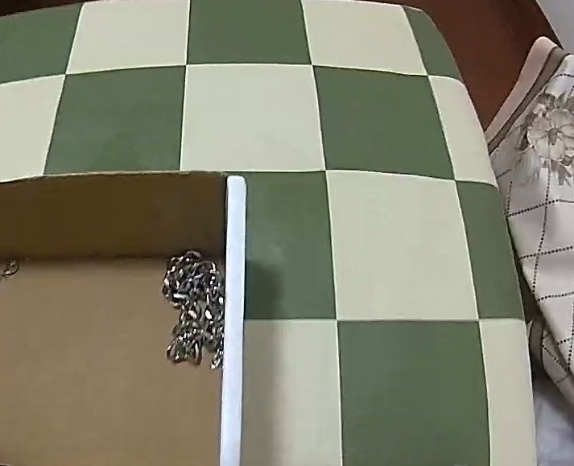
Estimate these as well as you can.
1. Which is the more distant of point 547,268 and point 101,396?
Point 547,268 is further.
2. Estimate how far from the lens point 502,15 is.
1086 millimeters from the camera.
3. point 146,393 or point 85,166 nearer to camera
Point 146,393 is nearer.
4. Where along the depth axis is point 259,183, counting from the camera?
It's roughly 256 millimeters from the lens.
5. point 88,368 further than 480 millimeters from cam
no
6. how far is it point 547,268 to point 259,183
Best guess: 450 millimeters.
